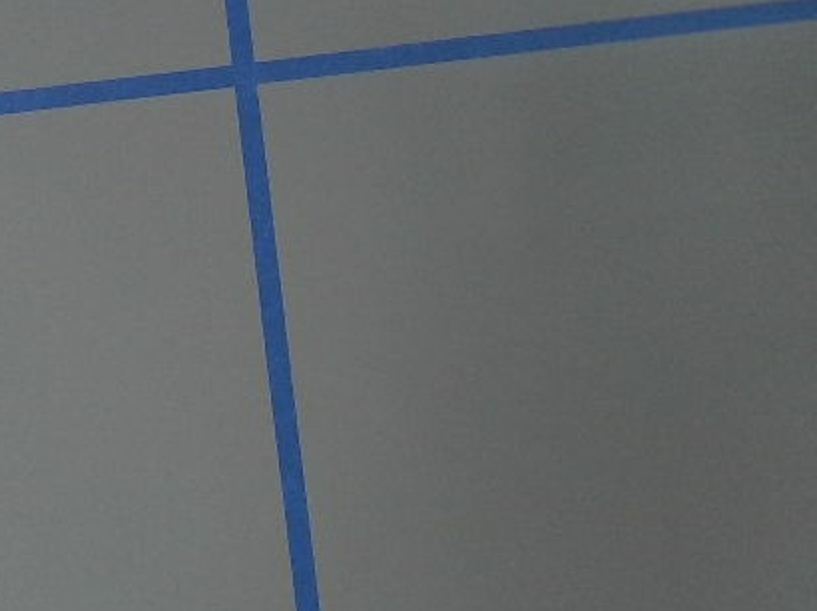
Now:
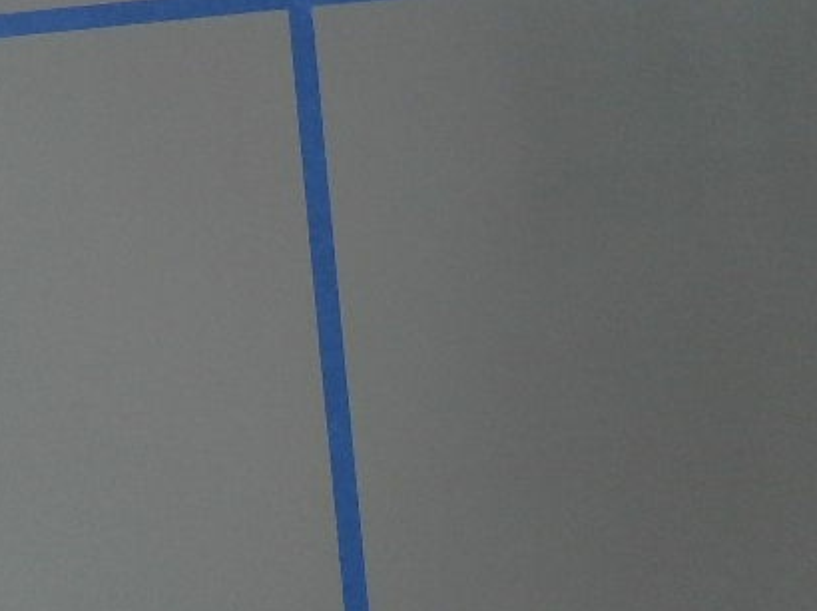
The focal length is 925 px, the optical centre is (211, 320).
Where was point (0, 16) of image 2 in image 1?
out of view
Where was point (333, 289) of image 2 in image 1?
[284, 350]
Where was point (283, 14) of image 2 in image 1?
[230, 92]
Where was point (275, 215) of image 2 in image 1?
[228, 281]
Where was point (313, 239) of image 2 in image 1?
[264, 303]
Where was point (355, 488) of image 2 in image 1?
[311, 541]
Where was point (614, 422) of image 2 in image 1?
[556, 472]
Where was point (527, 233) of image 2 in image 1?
[466, 293]
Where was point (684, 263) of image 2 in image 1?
[616, 318]
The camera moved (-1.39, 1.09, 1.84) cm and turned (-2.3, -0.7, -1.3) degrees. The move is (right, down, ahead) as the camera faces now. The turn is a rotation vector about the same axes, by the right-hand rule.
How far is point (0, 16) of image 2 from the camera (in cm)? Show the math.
Match in image 1: out of view, so can't triangulate
Estimated depth: about 38.9 cm
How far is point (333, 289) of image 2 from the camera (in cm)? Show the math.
Match in image 1: (284, 350)
Lens distortion: small
With the camera's turn undone = (284, 350) rotated by (2.3, 0.7, 1.3) degrees = (295, 315)
Shift in x = 295 - 333 = -38 px
Pixels from centre = 295 - 211 = 84 px
Depth = (focal length * move right - pixels from centre * move ahead) / shift = (925 * (-1.39) - 84 * 1.84) / (-38) = (-1285.75 - 154.56) / (-38) = -1440.31 / (-38) = 37.9 cm
